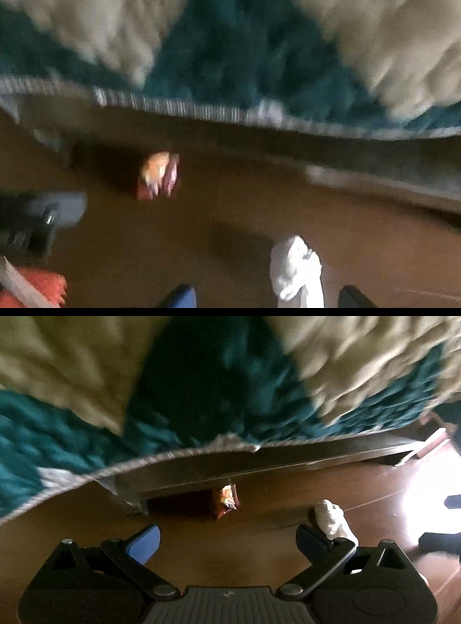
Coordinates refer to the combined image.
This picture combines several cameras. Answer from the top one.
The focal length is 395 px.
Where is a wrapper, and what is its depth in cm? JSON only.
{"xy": [158, 173], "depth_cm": 40.8}
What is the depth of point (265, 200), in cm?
40.6
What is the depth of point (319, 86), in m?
0.17
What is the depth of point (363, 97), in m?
0.17
